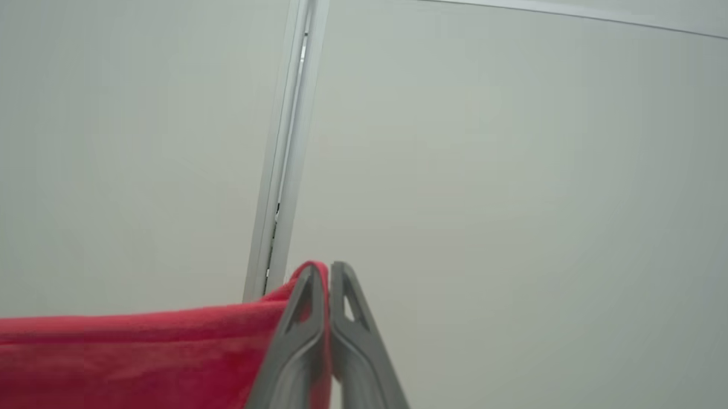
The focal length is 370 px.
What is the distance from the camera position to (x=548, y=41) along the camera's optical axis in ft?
2.484

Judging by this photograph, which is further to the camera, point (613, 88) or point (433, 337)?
point (613, 88)

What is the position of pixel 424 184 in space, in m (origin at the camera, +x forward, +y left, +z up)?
(0.708, -0.108, 0.036)

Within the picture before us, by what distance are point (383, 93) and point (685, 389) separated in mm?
767

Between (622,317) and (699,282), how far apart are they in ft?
0.508

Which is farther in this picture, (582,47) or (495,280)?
(582,47)

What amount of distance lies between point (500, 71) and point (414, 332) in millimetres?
515

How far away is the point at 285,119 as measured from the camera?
71.1cm

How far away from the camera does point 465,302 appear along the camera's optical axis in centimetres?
67.8

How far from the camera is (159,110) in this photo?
711 mm

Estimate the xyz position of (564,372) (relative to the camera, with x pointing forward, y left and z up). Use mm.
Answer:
(667, -356, -300)

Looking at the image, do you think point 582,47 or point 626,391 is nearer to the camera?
point 626,391

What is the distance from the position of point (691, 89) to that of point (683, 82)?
0.019 metres

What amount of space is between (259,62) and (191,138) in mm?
203

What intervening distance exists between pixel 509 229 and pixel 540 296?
13.2 cm

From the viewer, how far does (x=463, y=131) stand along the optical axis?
72.6cm

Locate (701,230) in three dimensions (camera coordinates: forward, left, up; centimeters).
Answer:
(71.5, -60.8, -4.8)

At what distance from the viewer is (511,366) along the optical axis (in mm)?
664

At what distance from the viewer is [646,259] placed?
704 mm

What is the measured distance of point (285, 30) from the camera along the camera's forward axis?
2.435 ft

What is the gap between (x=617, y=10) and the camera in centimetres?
76.4
